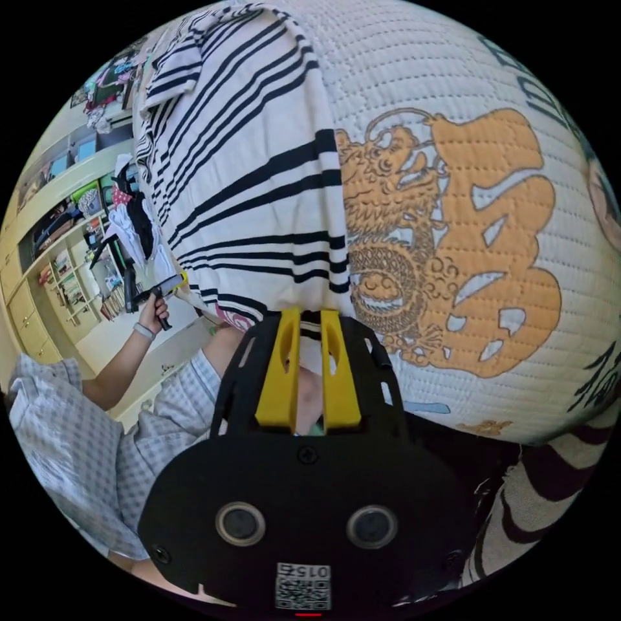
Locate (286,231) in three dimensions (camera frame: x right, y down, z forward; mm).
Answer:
(-19, -65, 132)

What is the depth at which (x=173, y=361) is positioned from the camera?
2017 mm

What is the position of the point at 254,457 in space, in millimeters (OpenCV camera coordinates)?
(-17, 42, 43)

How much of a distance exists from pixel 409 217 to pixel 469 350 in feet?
0.305

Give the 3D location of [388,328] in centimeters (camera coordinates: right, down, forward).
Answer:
(5.7, 1.0, 12.7)

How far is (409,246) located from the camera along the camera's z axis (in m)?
0.088

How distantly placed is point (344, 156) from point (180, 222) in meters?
0.310

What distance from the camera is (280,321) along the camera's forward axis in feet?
0.350

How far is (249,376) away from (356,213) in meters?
0.104

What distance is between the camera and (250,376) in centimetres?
7.4

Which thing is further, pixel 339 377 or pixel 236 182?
pixel 236 182

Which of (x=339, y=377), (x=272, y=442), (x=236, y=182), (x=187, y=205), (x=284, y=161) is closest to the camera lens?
(x=272, y=442)

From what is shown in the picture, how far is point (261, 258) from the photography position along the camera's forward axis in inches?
6.64

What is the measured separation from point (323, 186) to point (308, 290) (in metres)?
0.079

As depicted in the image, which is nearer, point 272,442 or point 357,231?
point 272,442

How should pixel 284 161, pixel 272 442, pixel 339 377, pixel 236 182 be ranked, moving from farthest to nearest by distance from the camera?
pixel 236 182 > pixel 284 161 > pixel 339 377 > pixel 272 442

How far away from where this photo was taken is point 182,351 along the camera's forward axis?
2.173 metres

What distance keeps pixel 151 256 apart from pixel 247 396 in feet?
3.205

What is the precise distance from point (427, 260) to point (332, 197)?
0.064 metres

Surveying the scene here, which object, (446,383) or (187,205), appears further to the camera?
(187,205)

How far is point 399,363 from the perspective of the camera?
136 mm

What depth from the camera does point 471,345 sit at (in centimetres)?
9.0

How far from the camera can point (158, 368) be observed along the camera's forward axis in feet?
6.357
